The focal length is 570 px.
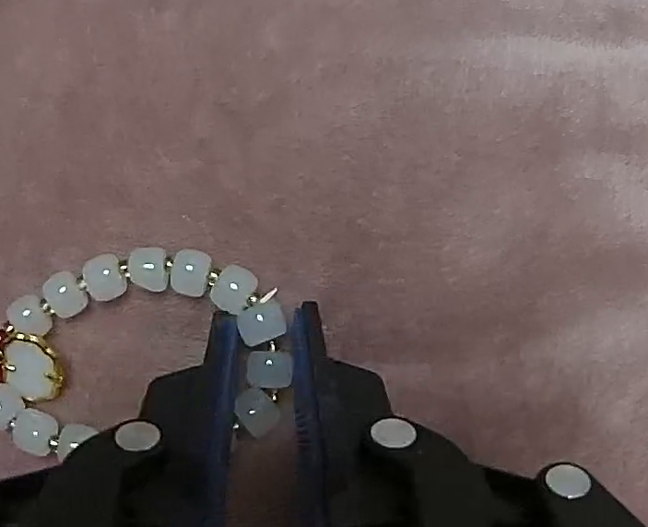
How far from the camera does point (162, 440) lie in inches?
3.10

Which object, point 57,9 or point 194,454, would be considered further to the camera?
point 57,9

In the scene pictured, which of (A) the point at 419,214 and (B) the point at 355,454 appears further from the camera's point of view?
(A) the point at 419,214

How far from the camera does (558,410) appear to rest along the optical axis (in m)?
0.10

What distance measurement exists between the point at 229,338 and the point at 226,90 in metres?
0.06

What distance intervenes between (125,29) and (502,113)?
0.10 m

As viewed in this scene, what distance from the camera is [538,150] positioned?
12.6cm

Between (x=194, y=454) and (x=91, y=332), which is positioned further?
(x=91, y=332)

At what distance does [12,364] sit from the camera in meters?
0.11

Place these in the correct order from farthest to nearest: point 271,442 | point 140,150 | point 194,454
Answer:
1. point 140,150
2. point 271,442
3. point 194,454

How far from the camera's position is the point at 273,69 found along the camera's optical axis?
136mm

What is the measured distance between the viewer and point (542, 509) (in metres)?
0.07

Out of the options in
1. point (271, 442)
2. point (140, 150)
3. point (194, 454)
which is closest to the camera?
point (194, 454)

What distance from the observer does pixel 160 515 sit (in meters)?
0.07

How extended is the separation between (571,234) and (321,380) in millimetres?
65

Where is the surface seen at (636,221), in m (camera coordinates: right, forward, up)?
(0.073, 0.118, 0.007)

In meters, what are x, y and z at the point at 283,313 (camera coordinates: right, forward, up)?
(-0.008, 0.116, -0.010)

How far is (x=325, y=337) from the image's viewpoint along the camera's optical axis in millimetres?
113

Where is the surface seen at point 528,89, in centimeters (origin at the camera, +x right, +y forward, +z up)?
(5.3, 13.3, 4.2)

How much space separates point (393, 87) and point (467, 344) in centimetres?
6.4

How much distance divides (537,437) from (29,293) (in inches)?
4.47

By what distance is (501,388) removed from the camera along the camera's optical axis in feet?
0.35
